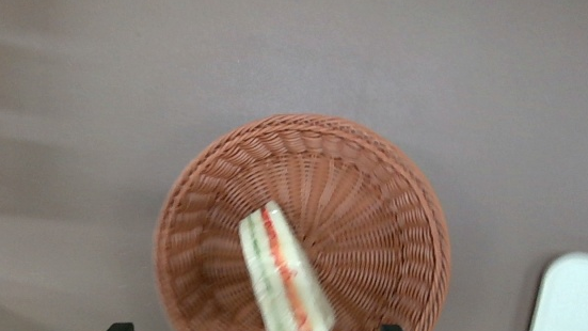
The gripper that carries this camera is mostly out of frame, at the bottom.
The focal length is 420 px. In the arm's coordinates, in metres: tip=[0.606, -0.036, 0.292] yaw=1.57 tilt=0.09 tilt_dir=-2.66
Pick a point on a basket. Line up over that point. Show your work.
Basket: at (363, 208)
Where the gripper would land: (287, 230)
Error right in the picture ≈ 0.078 m
Error up in the picture ≈ 0.016 m
Picture right, in the arm's axes = (cos(yaw), sin(yaw)) = (cos(1.57), sin(1.57)) = (0.001, 1.000)
Picture up, in the arm's axes = (-sin(yaw), cos(yaw)) = (-1.000, 0.001)
Move = error right * picture right + error up * picture up = 0.078 * (0.001, 1.000) + 0.016 * (-1.000, 0.001) = (-0.016, 0.078) m
Goal = tip + move = (0.606, -0.036) + (-0.016, 0.078) = (0.590, 0.042) m
Distance to move = sqrt((-0.016)^2 + 0.078^2) = 0.080 m
Lined up before moving (within 0.02 m)? 0.080 >= 0.02, so no
